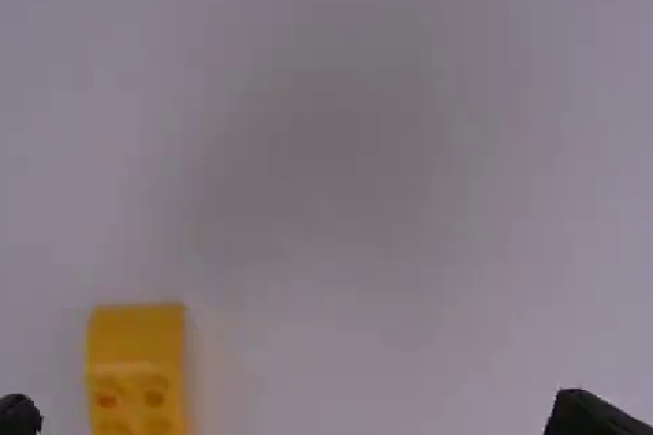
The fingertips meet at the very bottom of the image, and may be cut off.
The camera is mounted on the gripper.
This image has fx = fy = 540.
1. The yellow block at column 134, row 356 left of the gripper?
yes
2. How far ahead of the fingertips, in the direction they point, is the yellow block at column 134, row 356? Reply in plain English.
The gripper's remaining advance to be level with the yellow block at column 134, row 356 is 6.8 cm.
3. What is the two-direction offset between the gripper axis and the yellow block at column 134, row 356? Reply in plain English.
To line the gripper up with the yellow block at column 134, row 356 in its own frame, it should move 5.2 cm to the left and 4.1 cm down.
